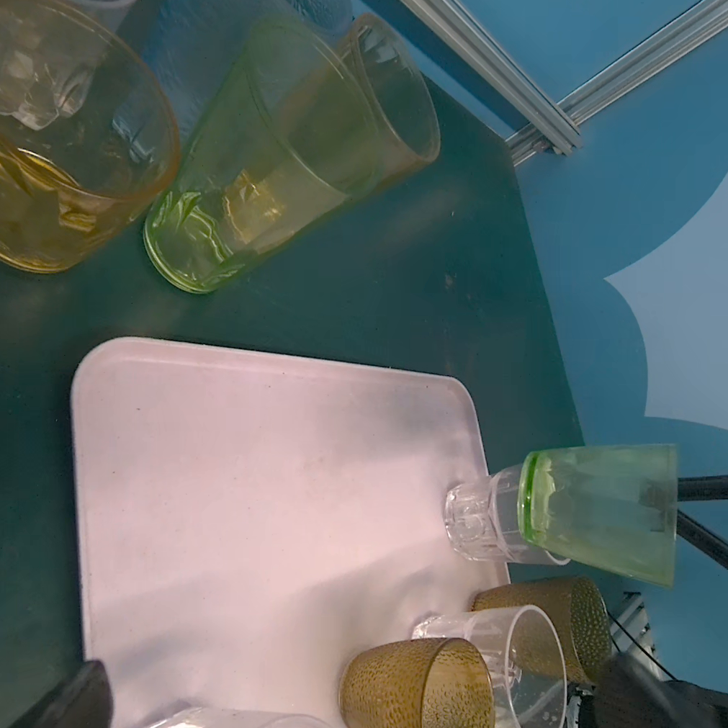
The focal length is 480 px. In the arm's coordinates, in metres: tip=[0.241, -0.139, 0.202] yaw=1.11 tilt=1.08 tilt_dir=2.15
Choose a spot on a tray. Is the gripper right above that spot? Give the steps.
Tray: pixel (266, 472)
Going straight down, the gripper lands at: (62, 646)
Gap right in the image ≈ 0.100 m
Gap up in the image ≈ 0.092 m
Image right, in the arm's axes = (cos(yaw), sin(yaw)) = (cos(1.11), sin(1.11)) = (0.445, 0.896)
Image up, in the arm's axes = (-sin(yaw), cos(yaw)) = (-0.896, 0.445)
Move = gap right · image right + gap up · image up = 0.100 · (0.445, 0.896) + 0.092 · (-0.896, 0.445) = (-0.038, 0.131) m
Target = tip + move = (0.241, -0.139) + (-0.038, 0.131) = (0.203, -0.008) m
Length of the move = √((-0.038)² + 0.131²) = 0.136 m
Lined up (within 0.02 m)? 0.136 ≥ 0.02, so no
